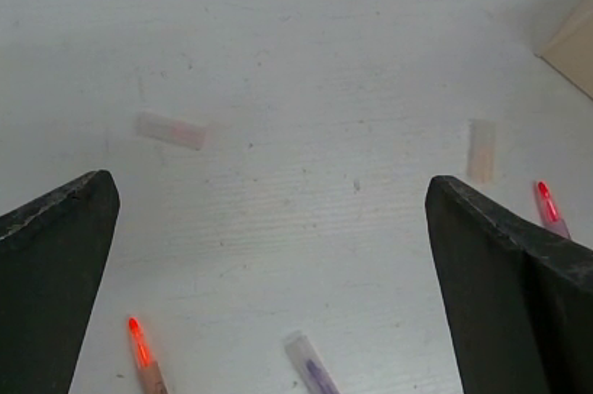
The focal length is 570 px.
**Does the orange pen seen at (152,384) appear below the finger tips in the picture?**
Yes.

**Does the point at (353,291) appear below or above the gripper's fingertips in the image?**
Below.

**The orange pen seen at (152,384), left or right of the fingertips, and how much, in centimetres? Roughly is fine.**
Left by 7 centimetres.

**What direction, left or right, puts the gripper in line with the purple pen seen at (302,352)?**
Right.

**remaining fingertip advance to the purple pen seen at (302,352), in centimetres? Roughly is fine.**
2 centimetres.

